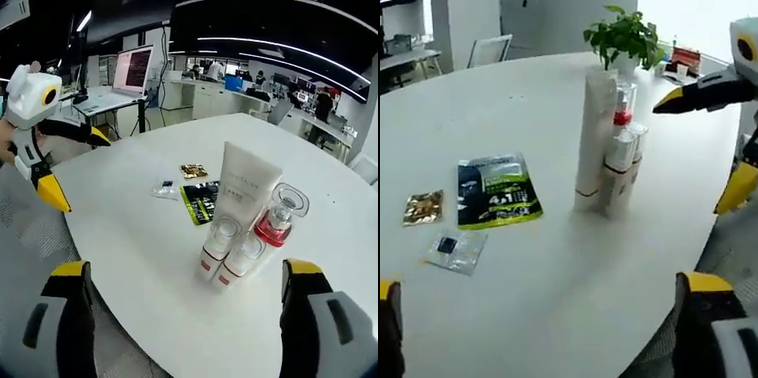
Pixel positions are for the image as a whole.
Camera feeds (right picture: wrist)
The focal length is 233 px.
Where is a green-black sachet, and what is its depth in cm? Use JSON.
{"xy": [496, 192], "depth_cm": 34.7}
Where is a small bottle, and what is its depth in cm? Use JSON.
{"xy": [614, 185], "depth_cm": 27.0}
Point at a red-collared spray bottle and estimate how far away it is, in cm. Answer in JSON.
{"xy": [624, 116], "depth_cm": 26.8}
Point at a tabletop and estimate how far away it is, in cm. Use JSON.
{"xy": [511, 272], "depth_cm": 24.3}
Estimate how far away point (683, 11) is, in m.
1.564
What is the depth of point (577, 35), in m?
2.564
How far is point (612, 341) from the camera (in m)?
0.175
